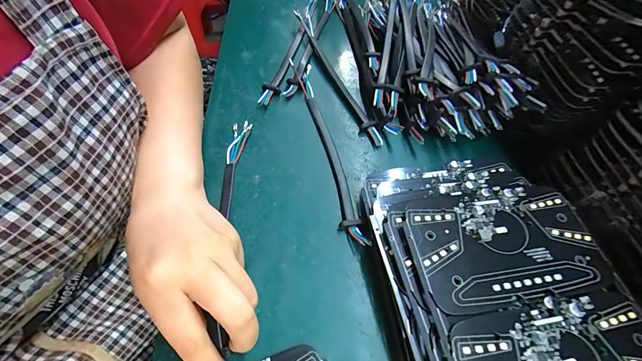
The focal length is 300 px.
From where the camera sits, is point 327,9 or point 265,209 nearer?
point 265,209

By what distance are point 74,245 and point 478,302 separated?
245 millimetres

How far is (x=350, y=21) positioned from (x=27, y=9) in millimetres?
323

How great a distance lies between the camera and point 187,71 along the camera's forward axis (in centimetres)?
29.5

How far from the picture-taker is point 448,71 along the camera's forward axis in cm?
31.7

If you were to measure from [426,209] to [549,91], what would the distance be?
0.158 meters

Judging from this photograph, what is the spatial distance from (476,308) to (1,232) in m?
0.254

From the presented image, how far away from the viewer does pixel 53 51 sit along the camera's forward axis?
0.155 meters

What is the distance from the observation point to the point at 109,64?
0.607ft

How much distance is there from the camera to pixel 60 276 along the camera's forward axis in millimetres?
182

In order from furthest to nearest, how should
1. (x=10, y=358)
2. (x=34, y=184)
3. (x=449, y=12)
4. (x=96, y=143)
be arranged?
(x=449, y=12)
(x=10, y=358)
(x=96, y=143)
(x=34, y=184)

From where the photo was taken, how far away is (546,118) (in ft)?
0.876

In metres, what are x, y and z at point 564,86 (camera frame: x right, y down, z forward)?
(0.200, -0.077, 0.246)

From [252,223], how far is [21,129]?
147 millimetres

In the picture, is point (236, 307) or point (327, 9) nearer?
point (236, 307)

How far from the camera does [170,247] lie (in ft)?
0.552

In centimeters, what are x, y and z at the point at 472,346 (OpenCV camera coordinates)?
(8.5, 9.3, 16.8)

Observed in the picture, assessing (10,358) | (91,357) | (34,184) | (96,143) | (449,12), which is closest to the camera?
(34,184)

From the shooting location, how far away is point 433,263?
19.2cm

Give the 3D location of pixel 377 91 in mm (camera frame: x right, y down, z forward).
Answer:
(57, -89, 302)

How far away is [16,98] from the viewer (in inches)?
5.60

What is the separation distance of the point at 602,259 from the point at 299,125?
0.260 m

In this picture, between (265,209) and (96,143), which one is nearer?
(96,143)
